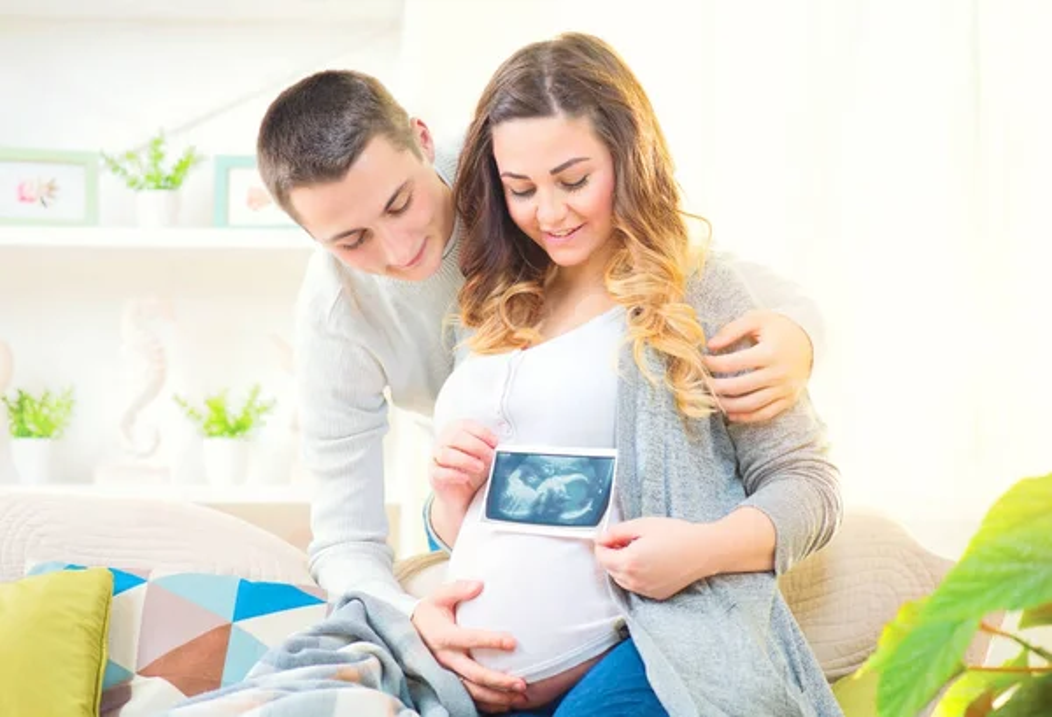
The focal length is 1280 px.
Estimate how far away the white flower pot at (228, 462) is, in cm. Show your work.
Edges: (225, 437), (225, 487)
True size ≈ 11.1 cm
Size in the image = 487 - 437 = 50 px
Distance = focal length · true size / size in the image = 1280 · 11.1 / 50 = 284.2 cm
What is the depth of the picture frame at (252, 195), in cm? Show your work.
Edges: (213, 222), (294, 222)
True size ≈ 18.7 cm
Size in the image = 294 - 213 = 81 px
Distance = focal length · true size / size in the image = 1280 · 18.7 / 81 = 295.5 cm
